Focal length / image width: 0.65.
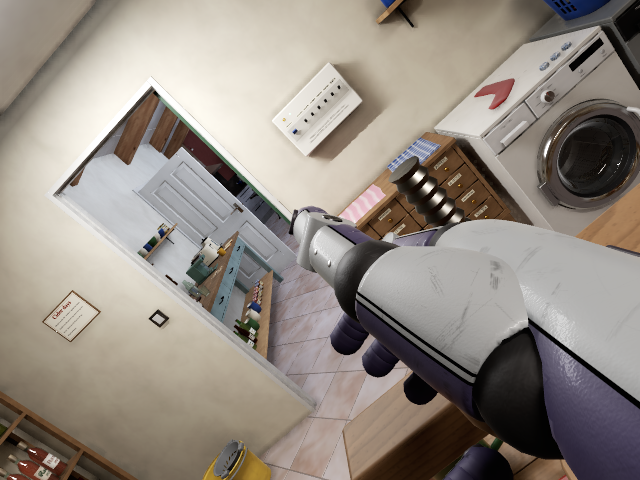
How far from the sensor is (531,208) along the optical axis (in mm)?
1893

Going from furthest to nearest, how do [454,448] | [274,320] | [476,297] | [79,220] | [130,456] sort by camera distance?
[274,320] > [130,456] > [79,220] > [454,448] > [476,297]

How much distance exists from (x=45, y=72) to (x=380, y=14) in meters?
1.644

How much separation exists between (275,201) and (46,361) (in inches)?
65.85

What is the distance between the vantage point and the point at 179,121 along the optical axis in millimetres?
8191

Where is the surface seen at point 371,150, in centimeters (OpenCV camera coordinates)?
(27.6, -48.0, 225.9)

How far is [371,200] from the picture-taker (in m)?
2.077

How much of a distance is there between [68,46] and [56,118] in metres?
0.348

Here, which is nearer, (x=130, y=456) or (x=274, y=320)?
(x=130, y=456)

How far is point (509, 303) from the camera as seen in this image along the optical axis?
3.13 inches

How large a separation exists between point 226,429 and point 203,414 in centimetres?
18.7

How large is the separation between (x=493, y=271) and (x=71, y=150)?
247.5 centimetres

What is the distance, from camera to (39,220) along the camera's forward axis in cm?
223.7

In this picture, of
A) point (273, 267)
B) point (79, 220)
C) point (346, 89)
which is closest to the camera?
point (346, 89)

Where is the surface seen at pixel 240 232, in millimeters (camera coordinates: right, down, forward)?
(-1024, -97, 5422)

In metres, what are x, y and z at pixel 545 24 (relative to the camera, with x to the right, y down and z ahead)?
(1.130, -1.080, 2.110)

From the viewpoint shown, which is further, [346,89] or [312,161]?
[312,161]

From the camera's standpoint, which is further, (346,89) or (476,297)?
(346,89)

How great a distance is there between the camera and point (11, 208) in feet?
7.240

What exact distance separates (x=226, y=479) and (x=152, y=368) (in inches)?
30.67

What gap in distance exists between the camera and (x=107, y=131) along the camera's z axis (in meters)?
2.121

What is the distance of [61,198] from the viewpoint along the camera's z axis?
223.8 centimetres

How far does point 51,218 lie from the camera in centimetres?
223.9
